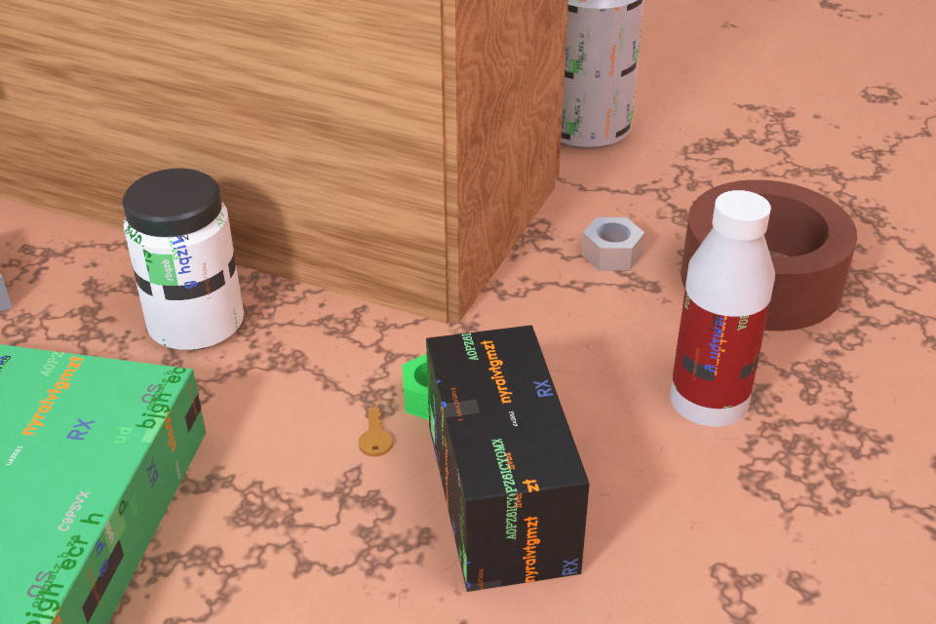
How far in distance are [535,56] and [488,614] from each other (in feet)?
1.262

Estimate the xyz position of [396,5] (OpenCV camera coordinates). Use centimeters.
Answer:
(-4.1, -17.3, 65.7)

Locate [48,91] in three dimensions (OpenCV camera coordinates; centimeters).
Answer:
(-29.6, -15.6, 81.8)

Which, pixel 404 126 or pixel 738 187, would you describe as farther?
pixel 738 187

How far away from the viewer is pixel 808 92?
1041mm

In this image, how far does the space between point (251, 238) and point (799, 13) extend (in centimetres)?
64.8

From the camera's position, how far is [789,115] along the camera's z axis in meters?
1.008

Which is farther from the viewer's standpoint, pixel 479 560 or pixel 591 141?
pixel 591 141

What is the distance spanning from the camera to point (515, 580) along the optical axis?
0.617 m

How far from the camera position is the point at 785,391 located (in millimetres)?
736

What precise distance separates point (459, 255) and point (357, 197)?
0.252ft

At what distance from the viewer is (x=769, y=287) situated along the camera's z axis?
65.5 cm

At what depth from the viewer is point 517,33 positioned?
0.749 metres

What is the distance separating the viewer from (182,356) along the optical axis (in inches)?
30.11

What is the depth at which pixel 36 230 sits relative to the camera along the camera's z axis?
0.878 metres

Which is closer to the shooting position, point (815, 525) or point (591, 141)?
point (815, 525)

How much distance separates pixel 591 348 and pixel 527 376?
139 mm
